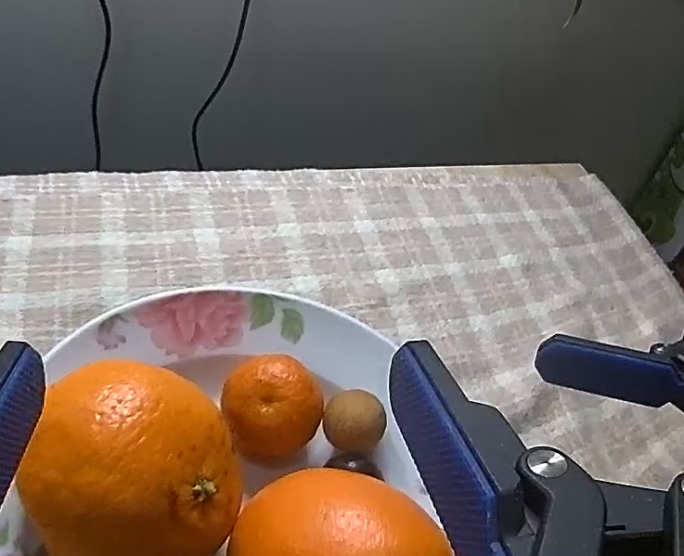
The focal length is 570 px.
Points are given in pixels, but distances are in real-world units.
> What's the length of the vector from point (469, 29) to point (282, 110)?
18.6 cm
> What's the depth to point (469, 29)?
46.9 cm
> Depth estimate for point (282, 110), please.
46.5 cm
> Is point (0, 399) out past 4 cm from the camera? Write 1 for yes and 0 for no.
1
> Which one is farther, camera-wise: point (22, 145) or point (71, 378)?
point (22, 145)
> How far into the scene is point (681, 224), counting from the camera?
75.0 cm
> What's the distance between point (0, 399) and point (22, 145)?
38.8 cm
